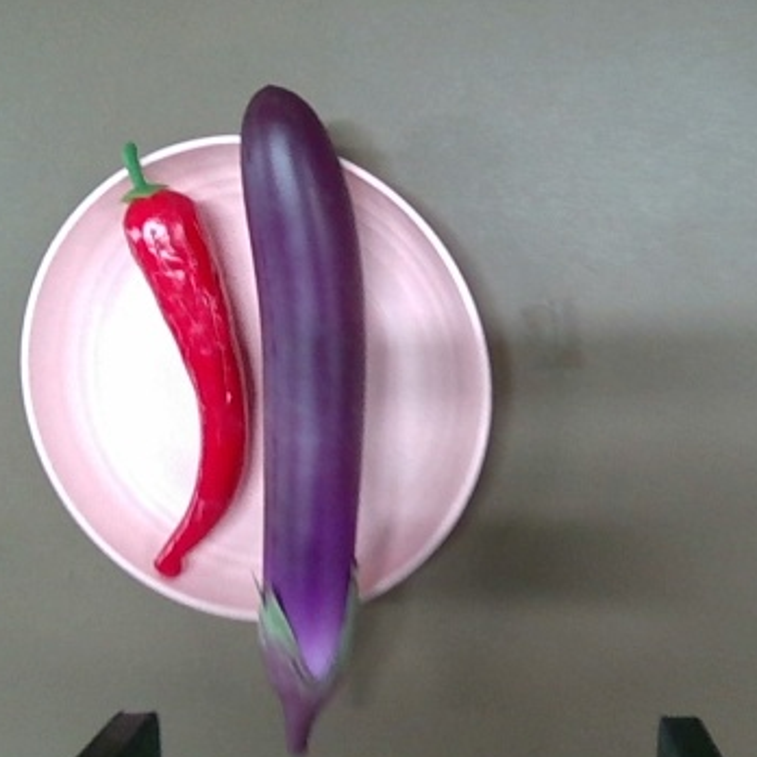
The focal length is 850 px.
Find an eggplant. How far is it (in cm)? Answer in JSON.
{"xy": [307, 405], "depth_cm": 29.9}
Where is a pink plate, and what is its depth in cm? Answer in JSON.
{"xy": [101, 394], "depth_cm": 36.2}
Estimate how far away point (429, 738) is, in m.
0.386
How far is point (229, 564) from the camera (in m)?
0.370
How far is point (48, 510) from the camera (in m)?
0.390
